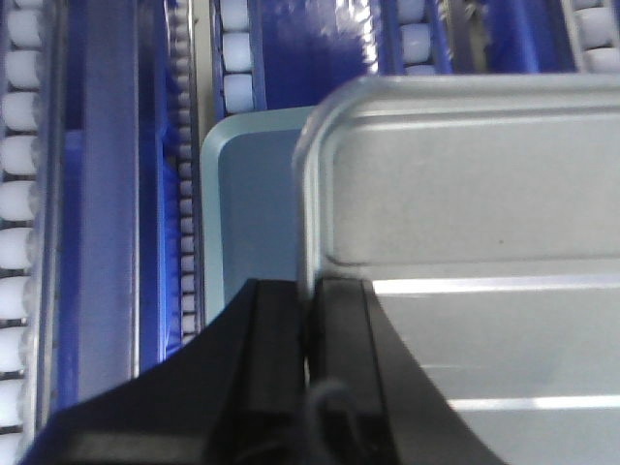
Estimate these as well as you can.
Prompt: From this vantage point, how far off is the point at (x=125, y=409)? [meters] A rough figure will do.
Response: The depth is 0.06 m.

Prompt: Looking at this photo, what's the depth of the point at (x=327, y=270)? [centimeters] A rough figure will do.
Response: That's 12 cm.

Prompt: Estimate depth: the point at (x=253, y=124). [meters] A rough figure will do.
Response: Depth: 0.36 m.

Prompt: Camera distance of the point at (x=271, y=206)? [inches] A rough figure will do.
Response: Looks like 14 in.

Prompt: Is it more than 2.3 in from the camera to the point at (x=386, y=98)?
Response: Yes.

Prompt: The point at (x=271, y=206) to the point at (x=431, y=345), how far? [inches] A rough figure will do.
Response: Just about 8 in.

